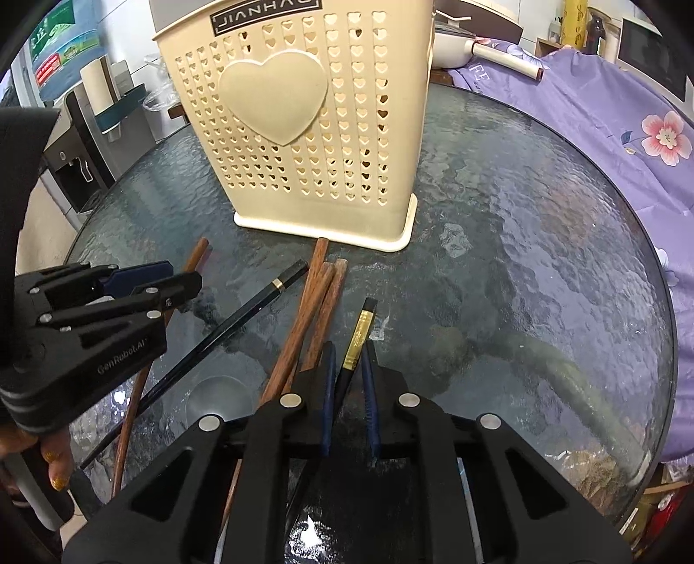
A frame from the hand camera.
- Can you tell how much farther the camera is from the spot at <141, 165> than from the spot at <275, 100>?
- roughly 216 millimeters
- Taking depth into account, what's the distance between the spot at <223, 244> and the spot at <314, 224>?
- roughly 74 millimeters
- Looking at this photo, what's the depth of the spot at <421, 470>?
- roughly 49 millimeters
